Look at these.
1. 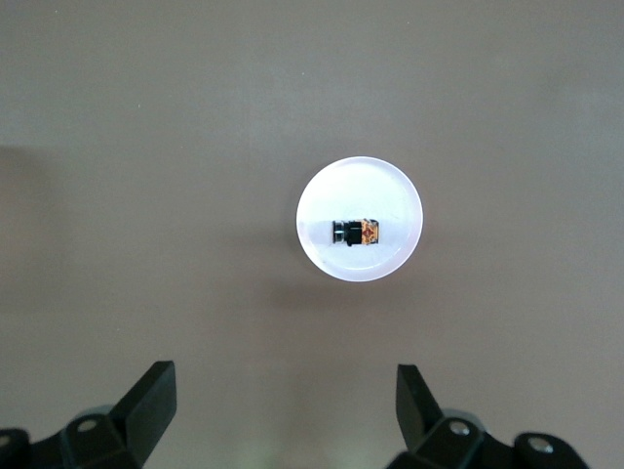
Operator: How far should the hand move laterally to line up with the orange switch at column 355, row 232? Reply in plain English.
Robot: Around 7.4 centimetres to the right.
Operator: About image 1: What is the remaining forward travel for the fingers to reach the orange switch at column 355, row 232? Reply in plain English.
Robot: 39.0 centimetres in the pointing direction.
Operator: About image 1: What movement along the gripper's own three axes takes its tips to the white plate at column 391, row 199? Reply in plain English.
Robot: 13.0 centimetres to the right, 6.7 centimetres up and 41.3 centimetres forward.
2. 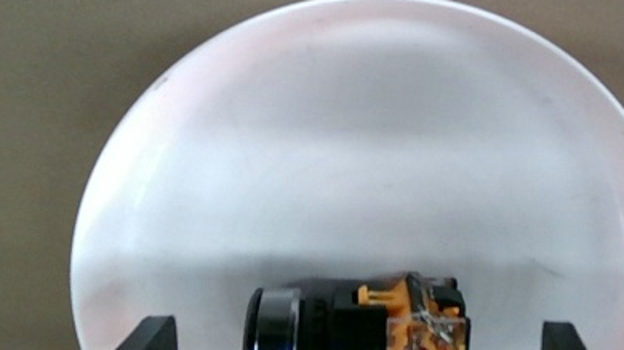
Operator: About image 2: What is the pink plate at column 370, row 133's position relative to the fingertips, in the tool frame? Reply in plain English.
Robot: Move the gripper 0.0 centimetres to the right, 4.9 centimetres up and 3.9 centimetres forward.
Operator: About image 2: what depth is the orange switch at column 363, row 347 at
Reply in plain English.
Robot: The camera is 18.3 centimetres from the orange switch at column 363, row 347.
